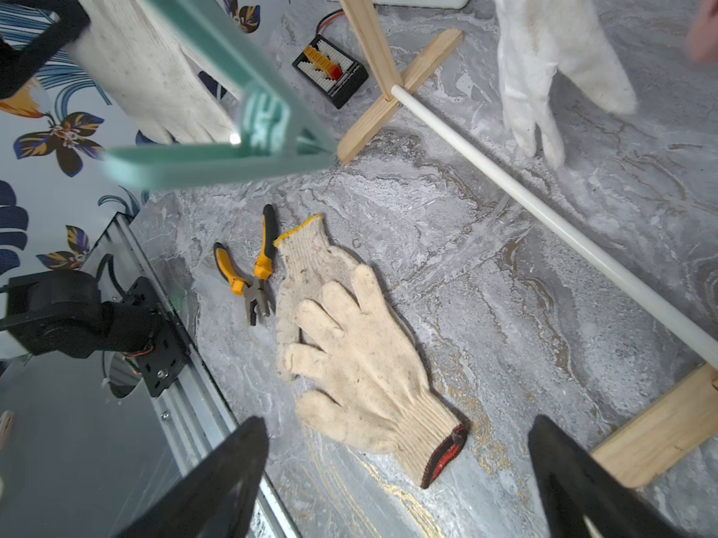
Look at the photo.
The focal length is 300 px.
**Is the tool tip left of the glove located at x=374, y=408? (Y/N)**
N

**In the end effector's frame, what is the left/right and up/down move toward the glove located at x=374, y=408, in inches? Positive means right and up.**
(-1.0, -6.5)

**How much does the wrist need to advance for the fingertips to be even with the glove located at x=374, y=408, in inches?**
5.7

